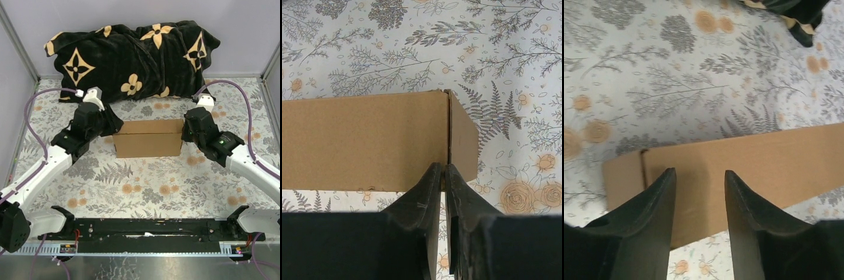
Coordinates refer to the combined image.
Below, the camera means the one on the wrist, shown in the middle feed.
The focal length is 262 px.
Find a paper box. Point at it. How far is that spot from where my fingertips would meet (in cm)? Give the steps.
Where the fingertips would meet: at (443, 170), depth ≈ 14.9 cm
Paper box: at (319, 140), depth ≈ 17.1 cm
Ahead = object depth - fingertip depth = 17.1 - 14.9 = 2.2 cm
Right of the fingertips ≈ -8.2 cm
Down from the fingertips ≈ -1.6 cm
Total distance = √(ahead² + right² + down²) = √(2.2² + (-8.2)² + (-1.6)²) = 8.6 cm
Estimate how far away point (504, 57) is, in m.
0.334
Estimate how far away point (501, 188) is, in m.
0.319
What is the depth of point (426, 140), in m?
0.157
